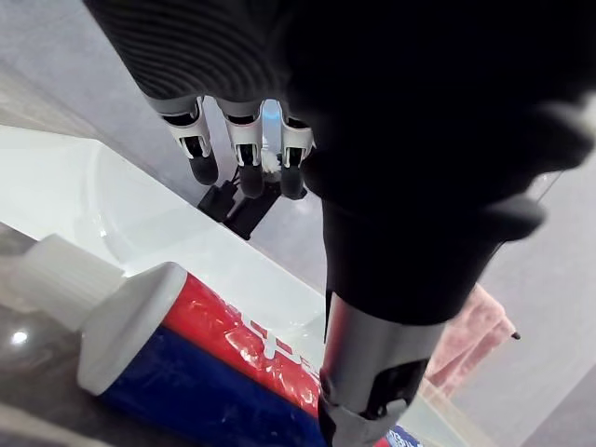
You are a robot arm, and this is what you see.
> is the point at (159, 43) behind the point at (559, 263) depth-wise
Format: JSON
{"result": false}
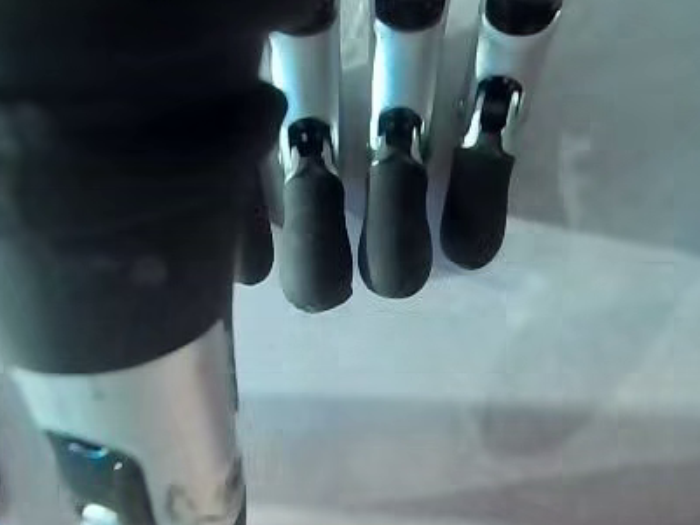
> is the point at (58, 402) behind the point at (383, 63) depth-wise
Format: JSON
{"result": false}
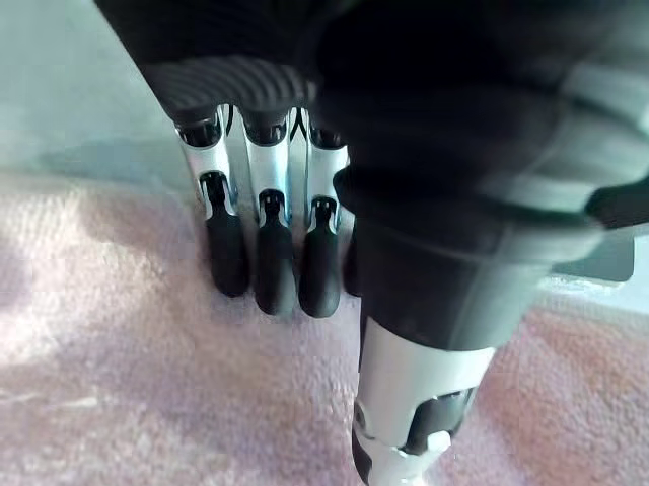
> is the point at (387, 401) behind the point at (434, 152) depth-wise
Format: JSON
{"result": true}
